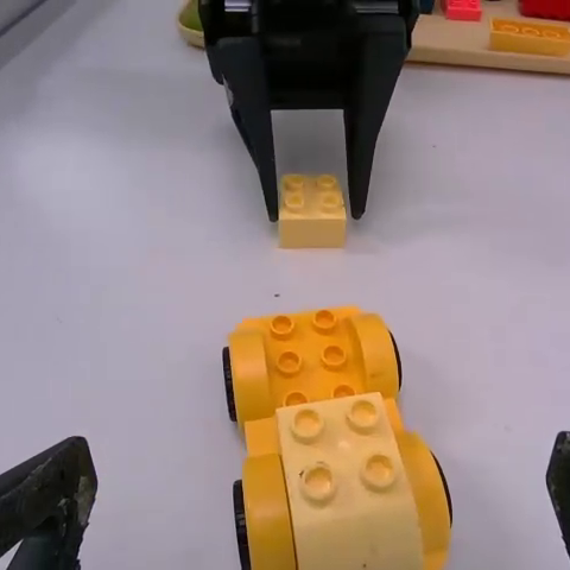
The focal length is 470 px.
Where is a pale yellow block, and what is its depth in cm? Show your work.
Location: (348, 486)
Opposite edges: (288, 496), (407, 479)
Apparent size = sqrt((407 - 288)^2 + (496 - 479)^2) = 120 px
Actual size ≈ 3.1 cm
Distance from the camera = focal length * actual size / apparent size = 470 * 3.1 / 120 = 12.1 cm
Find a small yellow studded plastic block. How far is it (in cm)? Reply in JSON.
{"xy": [520, 36], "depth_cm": 35.3}
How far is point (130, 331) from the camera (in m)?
0.195
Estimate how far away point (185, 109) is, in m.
0.312
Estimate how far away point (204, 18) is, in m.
0.205
